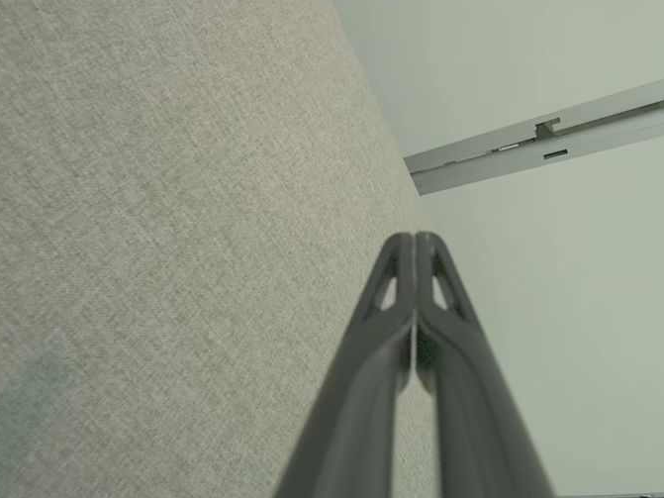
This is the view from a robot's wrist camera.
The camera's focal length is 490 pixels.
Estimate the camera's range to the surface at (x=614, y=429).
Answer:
982 mm.
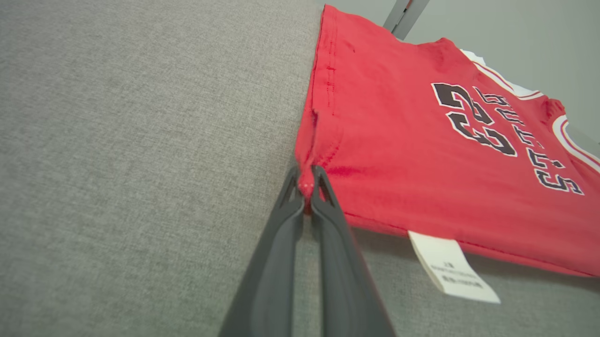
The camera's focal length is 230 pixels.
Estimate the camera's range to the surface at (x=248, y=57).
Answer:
191 mm.
